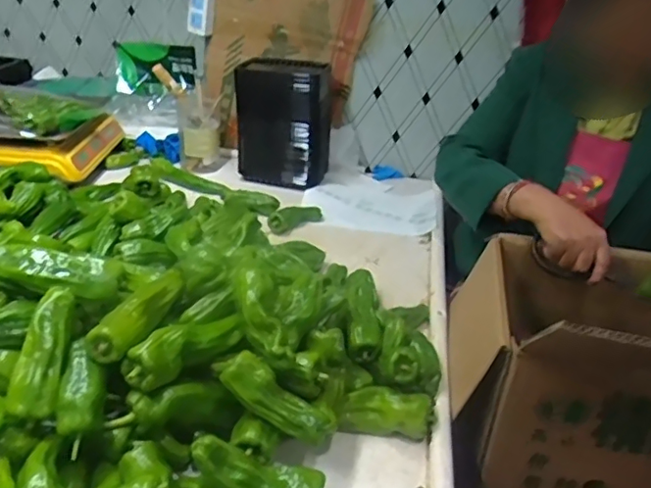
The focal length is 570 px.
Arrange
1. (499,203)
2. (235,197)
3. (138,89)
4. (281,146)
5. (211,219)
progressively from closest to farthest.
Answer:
(499,203) < (211,219) < (235,197) < (281,146) < (138,89)

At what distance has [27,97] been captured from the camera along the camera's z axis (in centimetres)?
119.5

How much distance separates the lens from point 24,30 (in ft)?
5.71

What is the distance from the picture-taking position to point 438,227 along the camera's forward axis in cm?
110.0

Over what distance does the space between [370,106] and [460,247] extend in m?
0.44

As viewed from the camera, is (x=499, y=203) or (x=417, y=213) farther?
(x=417, y=213)

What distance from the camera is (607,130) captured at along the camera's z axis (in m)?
0.98

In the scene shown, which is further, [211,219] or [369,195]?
[369,195]

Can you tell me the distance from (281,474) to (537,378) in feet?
0.99

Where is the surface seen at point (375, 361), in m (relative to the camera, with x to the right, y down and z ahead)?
(0.064, 0.148, 0.723)

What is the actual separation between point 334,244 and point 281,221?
0.384 ft

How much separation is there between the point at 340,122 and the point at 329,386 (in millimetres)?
826

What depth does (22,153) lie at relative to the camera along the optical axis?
1.13m

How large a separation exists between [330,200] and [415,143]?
0.978 feet

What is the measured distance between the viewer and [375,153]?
54.69 inches

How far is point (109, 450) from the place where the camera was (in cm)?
55.3

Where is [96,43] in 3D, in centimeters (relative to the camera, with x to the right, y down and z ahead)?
(-68.5, -60.0, 171.0)

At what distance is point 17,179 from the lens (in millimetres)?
992

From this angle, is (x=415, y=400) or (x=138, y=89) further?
(x=138, y=89)

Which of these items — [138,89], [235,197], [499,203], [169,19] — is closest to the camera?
[499,203]

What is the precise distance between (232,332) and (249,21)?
2.956 ft

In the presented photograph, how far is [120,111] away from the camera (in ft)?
4.89

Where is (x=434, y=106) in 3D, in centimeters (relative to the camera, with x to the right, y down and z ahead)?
(26.1, -32.8, 136.2)
